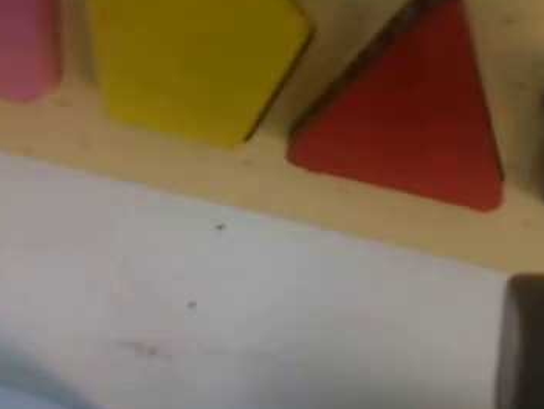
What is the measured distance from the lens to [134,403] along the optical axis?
0.194 meters

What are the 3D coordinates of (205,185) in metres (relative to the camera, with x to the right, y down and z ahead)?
(-0.012, -0.003, 0.167)

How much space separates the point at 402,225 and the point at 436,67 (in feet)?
0.102

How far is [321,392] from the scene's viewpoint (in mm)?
186

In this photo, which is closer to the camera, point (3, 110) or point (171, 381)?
point (3, 110)

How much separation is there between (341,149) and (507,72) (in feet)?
0.097

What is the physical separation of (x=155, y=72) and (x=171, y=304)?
0.052 metres

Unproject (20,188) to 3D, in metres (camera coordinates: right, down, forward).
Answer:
(-0.047, -0.003, 0.178)

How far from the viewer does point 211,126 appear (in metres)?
0.154

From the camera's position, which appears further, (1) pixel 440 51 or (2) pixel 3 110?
(2) pixel 3 110

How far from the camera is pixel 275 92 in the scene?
0.151m

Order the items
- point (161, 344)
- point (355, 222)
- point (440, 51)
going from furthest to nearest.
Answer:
1. point (161, 344)
2. point (355, 222)
3. point (440, 51)

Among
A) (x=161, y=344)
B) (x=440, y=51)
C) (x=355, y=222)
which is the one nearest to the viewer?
(x=440, y=51)

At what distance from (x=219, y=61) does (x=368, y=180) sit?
3.1 centimetres

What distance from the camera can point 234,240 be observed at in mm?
176

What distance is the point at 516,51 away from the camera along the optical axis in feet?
0.485

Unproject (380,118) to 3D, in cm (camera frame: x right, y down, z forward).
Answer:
(1.8, -1.4, 15.0)

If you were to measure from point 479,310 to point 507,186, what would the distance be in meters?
0.028

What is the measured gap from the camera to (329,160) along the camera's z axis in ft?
0.504

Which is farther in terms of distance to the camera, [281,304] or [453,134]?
[281,304]

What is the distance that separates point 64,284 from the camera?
0.186 meters

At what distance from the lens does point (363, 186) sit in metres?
0.162
